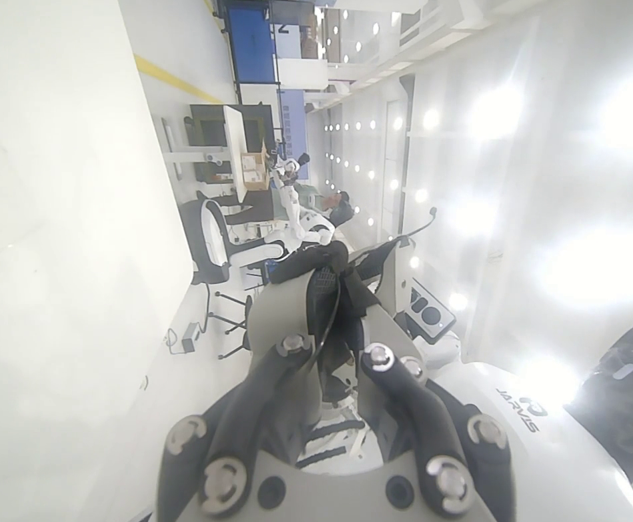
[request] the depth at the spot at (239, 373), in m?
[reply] 3.47
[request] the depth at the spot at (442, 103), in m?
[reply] 5.19
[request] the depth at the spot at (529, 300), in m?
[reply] 3.59
